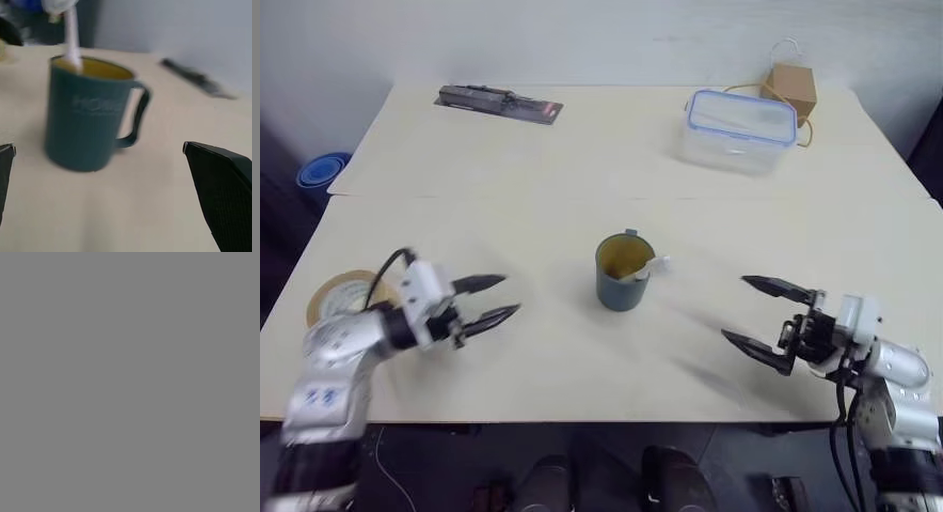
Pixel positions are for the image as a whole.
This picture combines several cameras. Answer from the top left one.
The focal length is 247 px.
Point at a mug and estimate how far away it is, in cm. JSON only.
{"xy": [85, 116], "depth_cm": 20.1}
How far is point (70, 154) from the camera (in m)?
0.222
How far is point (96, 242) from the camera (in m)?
0.177
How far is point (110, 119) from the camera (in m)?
0.208
